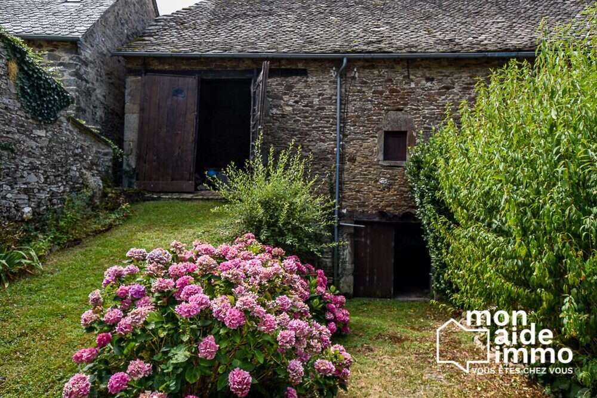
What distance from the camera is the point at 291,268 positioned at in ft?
12.3

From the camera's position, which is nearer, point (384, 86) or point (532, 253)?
point (532, 253)

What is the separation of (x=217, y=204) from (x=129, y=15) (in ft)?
17.0

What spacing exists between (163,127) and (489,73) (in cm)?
690

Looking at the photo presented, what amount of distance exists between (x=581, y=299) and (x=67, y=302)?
193 inches

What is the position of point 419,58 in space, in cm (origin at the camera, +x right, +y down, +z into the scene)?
(246, -284, 808)

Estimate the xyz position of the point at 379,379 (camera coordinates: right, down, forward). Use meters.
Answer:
(0.81, 1.81, 3.99)

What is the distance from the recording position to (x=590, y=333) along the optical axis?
2.98 m

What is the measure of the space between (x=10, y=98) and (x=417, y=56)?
6.97m

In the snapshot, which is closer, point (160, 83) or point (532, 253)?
point (532, 253)

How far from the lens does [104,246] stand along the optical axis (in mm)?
6145

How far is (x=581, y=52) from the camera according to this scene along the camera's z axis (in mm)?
3256

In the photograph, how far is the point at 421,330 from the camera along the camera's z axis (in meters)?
5.84

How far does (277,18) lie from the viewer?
1005 cm

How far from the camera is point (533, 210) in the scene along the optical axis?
3.15 m

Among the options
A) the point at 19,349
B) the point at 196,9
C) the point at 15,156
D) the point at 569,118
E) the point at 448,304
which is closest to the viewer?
the point at 569,118

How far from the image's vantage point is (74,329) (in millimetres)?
3975

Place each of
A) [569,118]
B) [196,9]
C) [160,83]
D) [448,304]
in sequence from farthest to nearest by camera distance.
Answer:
[196,9] > [160,83] > [448,304] > [569,118]

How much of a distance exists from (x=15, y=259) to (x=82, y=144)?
2.80 metres

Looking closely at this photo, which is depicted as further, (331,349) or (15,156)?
(15,156)

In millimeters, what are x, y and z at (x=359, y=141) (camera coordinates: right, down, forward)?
(1262, -1182, 8227)

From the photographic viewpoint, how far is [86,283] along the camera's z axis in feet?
16.3

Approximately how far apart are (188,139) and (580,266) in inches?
300
